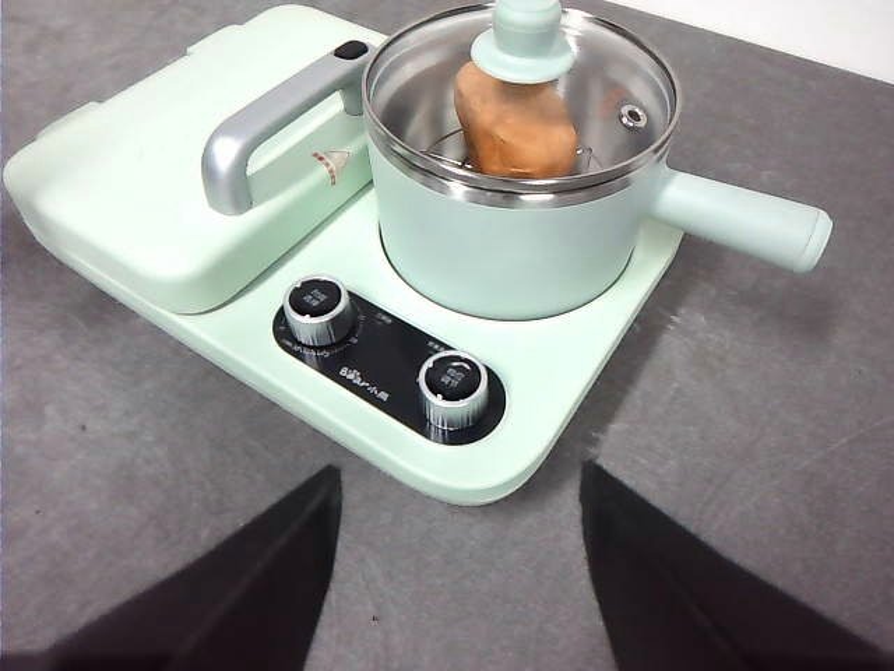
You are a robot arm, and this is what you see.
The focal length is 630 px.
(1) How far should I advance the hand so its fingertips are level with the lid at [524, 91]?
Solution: 22.9 cm
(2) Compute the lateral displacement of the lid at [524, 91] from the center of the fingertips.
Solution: 3.2 cm to the right
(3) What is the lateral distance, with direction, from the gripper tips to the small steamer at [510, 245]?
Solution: 2.4 cm to the right
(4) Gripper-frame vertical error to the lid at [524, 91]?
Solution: 7.1 cm up
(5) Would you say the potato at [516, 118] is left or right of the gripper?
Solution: Right
